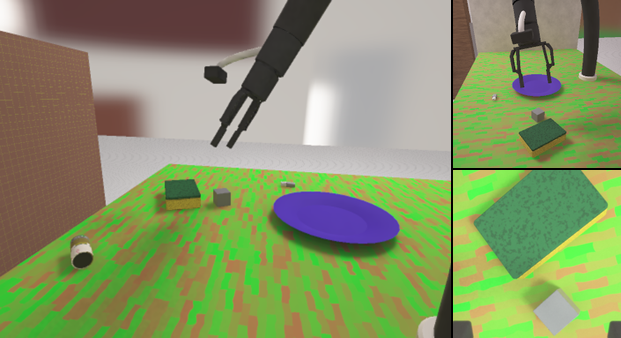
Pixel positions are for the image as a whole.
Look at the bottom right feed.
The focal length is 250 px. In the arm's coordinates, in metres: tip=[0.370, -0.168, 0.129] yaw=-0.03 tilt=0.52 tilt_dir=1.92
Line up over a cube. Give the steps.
Cube: pixel (557, 311)
Spot straight below the gripper: (562, 307)
Offset right in the picture ≈ -0.004 m
Offset up in the picture ≈ -0.004 m
Picture right, in the arm's axes = (cos(yaw), sin(yaw)) = (cos(-0.03), sin(-0.03)) = (1.000, -0.030)
Picture up, in the arm's axes = (-sin(yaw), cos(yaw)) = (0.030, 1.000)
Move = offset right × picture right + offset up × picture up = -0.004 × (1.000, -0.030) + (-0.004) × (0.030, 1.000) = (-0.004, -0.004) m
New position = tip + move = (0.370, -0.168) + (-0.004, -0.004) = (0.366, -0.172) m
Distance to move = √((-0.004)² + (-0.004)²) = 0.006 m
Lined up already (within 0.02 m)? 0.006 < 0.02, so yes
